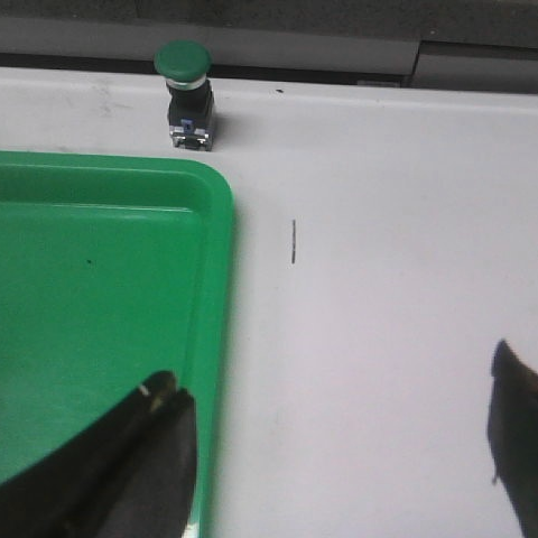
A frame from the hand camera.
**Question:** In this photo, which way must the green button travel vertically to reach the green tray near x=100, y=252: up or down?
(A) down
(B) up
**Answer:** A

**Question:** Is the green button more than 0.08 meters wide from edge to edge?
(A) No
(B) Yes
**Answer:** A

